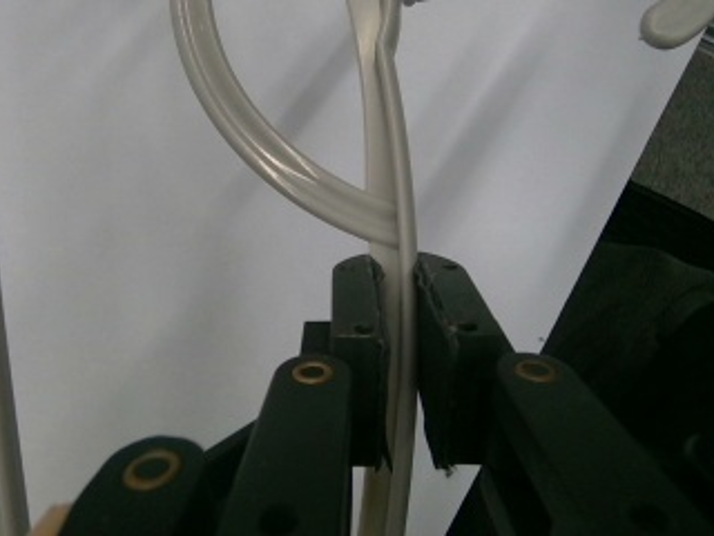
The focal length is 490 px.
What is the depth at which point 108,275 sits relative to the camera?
16.7 centimetres

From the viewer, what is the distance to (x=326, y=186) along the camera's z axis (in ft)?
0.369

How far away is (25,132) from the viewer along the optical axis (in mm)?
183

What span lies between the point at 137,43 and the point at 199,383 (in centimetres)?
14.3

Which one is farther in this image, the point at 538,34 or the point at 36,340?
the point at 538,34

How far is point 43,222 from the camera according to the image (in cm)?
17.2

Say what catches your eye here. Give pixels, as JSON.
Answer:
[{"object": "hanger", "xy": [396, 278]}]

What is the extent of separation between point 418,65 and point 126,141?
0.120m

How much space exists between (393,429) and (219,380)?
0.272ft

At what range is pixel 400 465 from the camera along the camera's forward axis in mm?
92

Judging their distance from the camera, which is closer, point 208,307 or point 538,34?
point 208,307

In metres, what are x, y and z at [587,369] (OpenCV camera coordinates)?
(0.121, 0.053, 0.256)

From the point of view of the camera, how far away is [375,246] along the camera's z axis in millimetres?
119

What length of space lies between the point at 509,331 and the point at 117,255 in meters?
0.139

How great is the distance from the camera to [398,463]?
9.1 centimetres

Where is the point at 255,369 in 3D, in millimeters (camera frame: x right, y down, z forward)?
(-34, 33, 159)

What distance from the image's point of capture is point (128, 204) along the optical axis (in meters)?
0.175

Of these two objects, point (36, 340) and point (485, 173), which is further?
point (485, 173)
